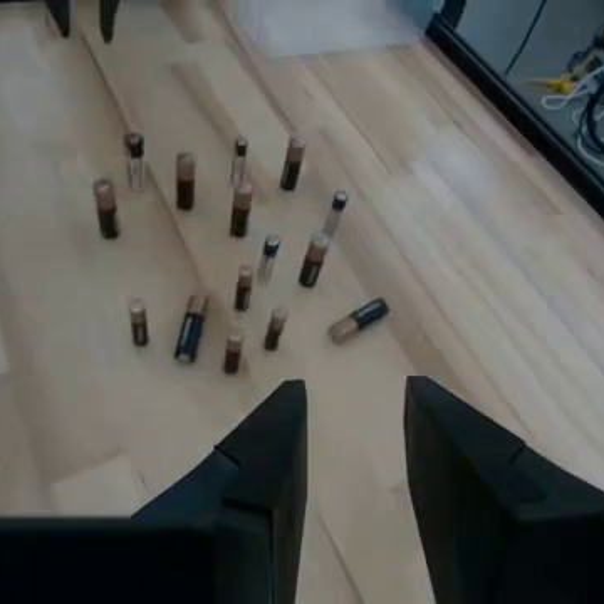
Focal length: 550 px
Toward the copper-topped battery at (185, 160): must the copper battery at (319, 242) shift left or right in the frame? Left.
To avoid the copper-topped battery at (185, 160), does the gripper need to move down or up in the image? Down.
